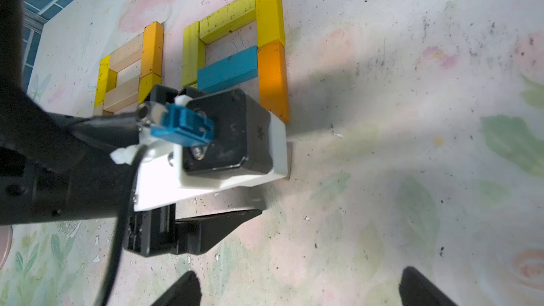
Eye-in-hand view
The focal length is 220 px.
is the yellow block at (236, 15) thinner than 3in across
yes
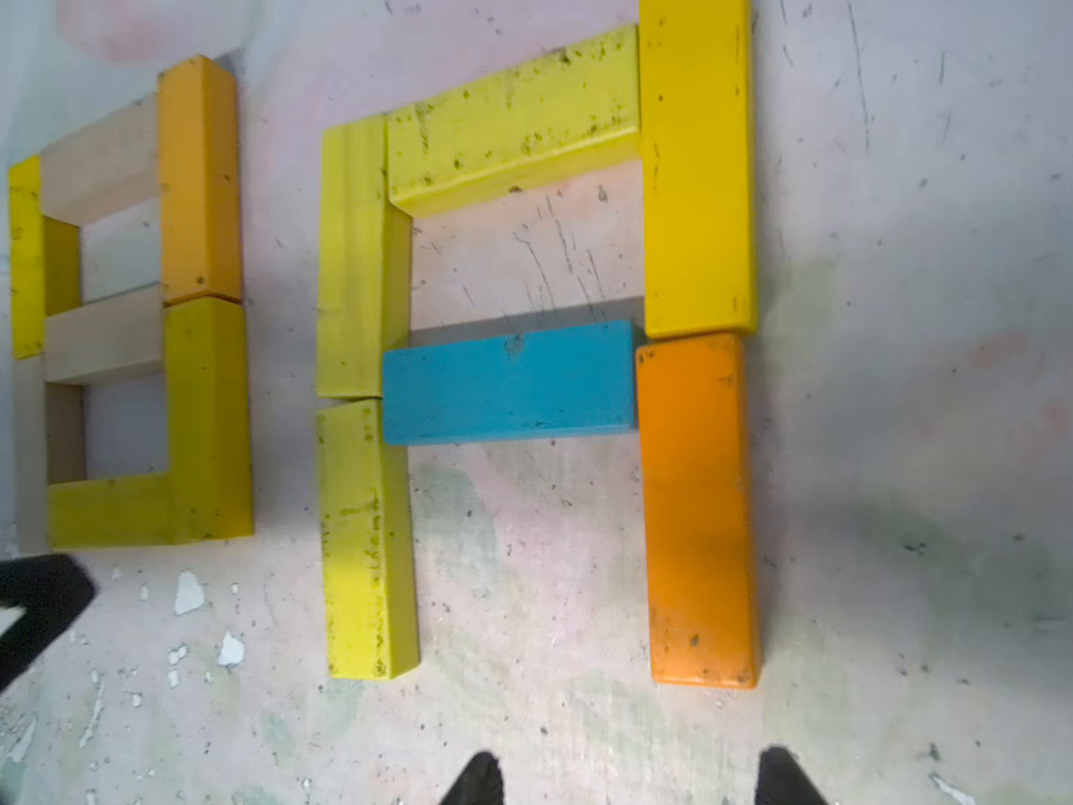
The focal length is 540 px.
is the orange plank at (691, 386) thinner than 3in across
yes
